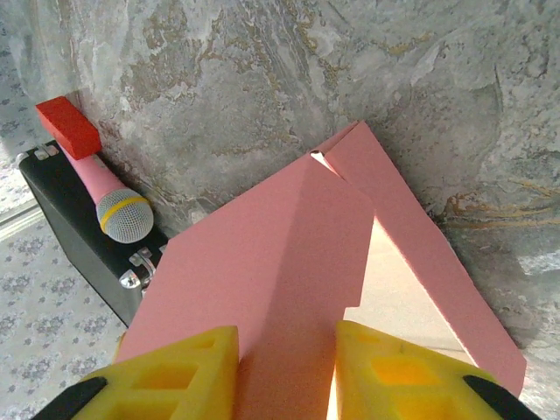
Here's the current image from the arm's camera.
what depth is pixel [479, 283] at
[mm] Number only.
145
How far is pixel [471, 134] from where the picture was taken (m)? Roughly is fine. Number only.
0.11
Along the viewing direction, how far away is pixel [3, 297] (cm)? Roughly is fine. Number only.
72
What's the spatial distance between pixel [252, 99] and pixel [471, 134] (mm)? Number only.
104
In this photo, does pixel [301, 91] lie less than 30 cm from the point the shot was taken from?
Yep.
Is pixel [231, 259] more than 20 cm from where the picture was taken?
Nope.
